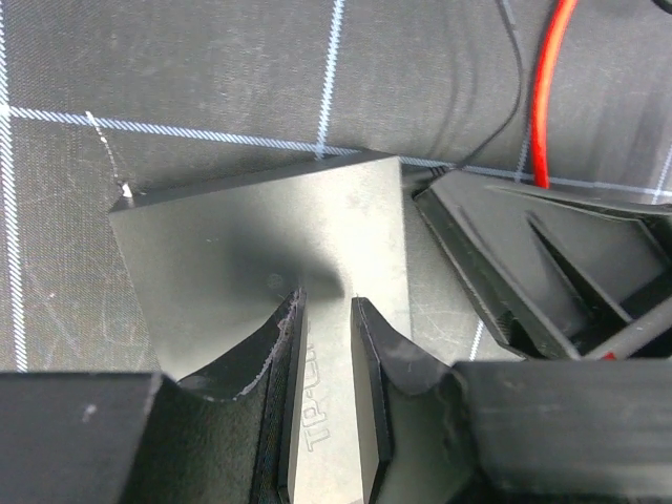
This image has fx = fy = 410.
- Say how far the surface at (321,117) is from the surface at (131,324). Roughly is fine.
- about 11 centimeters
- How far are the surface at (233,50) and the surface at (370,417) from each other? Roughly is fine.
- about 13 centimeters
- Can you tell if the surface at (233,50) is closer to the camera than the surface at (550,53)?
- yep
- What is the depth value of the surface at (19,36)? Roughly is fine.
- about 12 centimeters
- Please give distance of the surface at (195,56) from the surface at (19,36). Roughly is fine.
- about 5 centimeters
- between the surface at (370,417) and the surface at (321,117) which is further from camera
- the surface at (321,117)
